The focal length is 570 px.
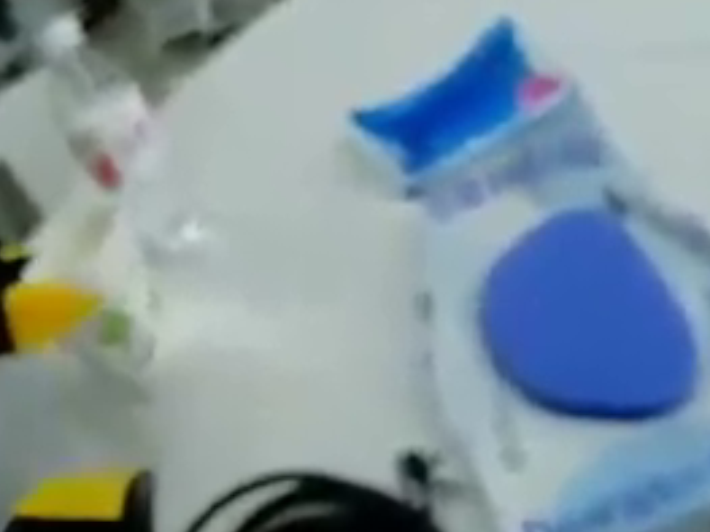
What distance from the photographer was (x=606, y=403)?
0.177 m

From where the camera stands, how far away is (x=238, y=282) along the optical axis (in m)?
0.339

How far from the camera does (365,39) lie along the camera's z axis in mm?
557

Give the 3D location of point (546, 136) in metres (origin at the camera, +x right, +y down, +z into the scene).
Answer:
(0.097, -0.066, 0.275)

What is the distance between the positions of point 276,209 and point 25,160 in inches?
69.78

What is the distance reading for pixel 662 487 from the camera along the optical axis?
0.467 ft

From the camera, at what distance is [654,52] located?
33.7 cm

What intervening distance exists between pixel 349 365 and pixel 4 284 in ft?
0.650

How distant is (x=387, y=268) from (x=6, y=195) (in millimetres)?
1878

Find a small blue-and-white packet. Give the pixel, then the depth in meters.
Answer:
(471, 112), 0.344 meters

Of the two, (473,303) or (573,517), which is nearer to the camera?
(573,517)

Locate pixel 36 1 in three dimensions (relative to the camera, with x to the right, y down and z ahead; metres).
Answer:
(-2.978, -2.260, 4.201)

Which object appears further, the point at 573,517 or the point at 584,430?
the point at 584,430

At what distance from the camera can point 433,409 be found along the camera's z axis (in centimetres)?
22.2

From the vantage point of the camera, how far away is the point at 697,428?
0.518ft

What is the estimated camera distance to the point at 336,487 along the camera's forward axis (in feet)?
0.660

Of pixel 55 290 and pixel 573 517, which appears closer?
pixel 573 517

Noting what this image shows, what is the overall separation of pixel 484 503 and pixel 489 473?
0.050 feet
